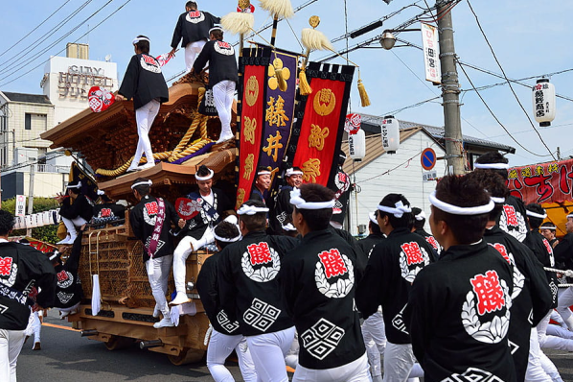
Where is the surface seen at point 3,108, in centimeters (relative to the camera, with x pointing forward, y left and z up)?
(4845, 2370, 685)

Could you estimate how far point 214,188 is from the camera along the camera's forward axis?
748 centimetres

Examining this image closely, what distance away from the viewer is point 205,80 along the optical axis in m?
8.81

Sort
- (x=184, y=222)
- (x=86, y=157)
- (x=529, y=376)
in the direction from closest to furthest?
(x=529, y=376), (x=184, y=222), (x=86, y=157)

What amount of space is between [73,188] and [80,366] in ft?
11.3

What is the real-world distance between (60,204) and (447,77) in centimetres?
765

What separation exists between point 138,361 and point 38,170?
41.1 m

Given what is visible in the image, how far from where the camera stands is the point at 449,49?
10.8m

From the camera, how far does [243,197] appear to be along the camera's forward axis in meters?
7.36

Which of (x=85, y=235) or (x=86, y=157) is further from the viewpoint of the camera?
(x=86, y=157)

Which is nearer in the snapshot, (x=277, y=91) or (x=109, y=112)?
(x=277, y=91)

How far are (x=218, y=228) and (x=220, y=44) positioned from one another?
13.9ft

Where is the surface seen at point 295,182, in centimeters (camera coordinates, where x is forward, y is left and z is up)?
(741, -12, 11)

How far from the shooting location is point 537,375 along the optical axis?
3.70 m

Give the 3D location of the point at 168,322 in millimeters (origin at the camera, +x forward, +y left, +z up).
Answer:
(6758, 1411, -1563)

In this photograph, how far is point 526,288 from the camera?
2967 mm

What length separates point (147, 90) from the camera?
812 cm

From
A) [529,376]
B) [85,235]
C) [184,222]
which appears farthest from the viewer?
[85,235]

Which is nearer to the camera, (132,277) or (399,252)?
(399,252)

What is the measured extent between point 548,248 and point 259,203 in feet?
10.7

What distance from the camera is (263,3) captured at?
23.8ft

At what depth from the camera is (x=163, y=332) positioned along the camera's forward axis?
7039mm

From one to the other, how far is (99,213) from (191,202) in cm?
218
